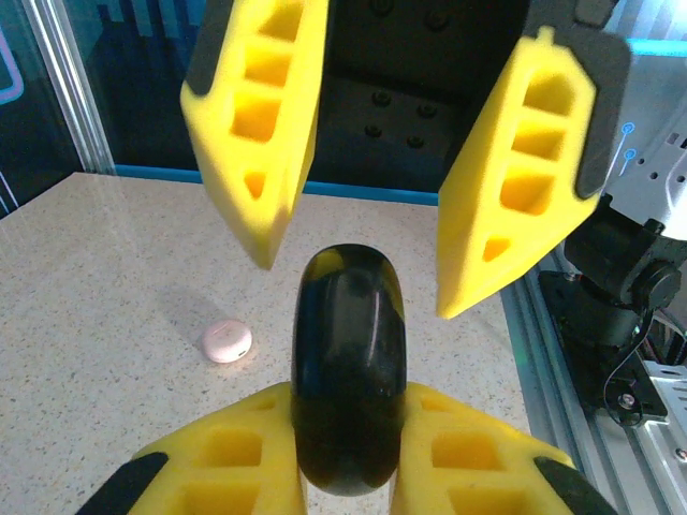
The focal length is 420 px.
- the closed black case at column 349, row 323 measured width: 19 millimetres
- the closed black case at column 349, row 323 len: 44 millimetres
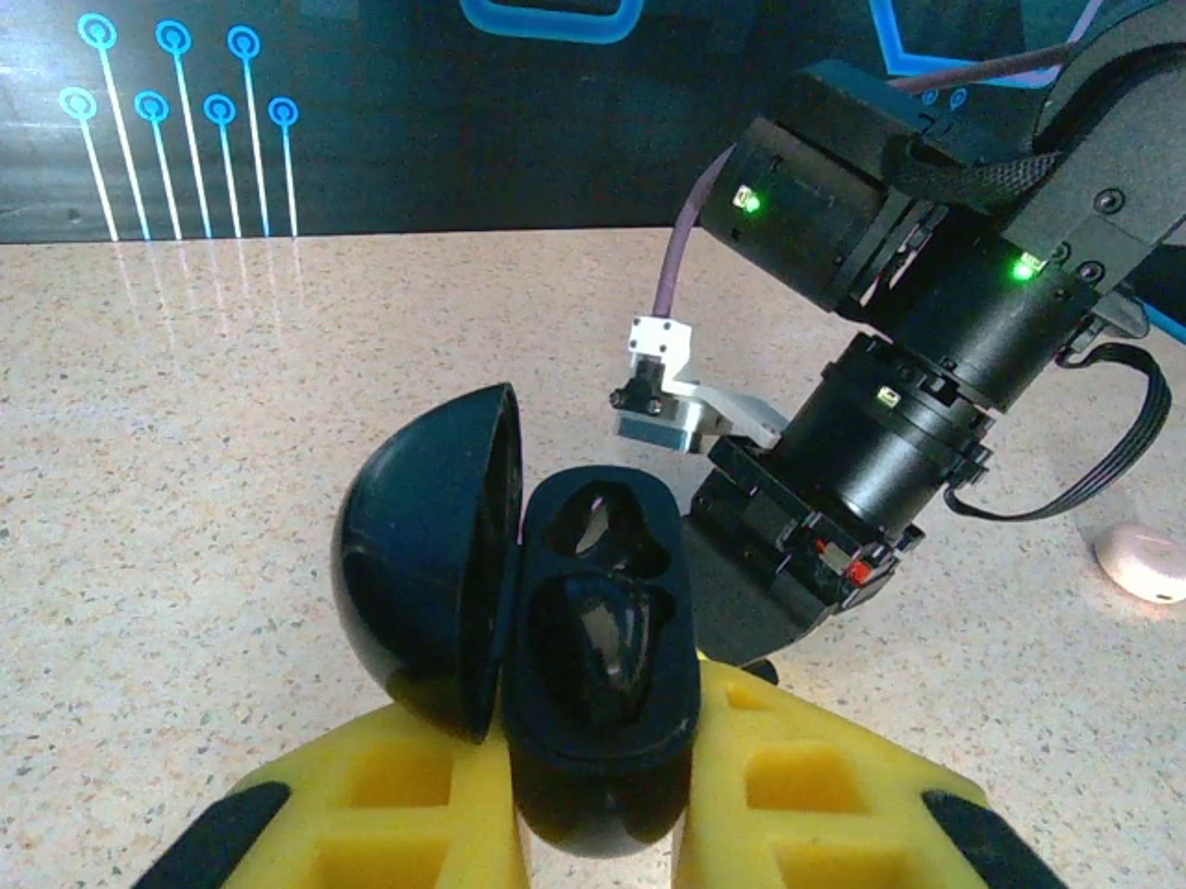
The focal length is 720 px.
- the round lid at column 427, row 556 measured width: 18 millimetres
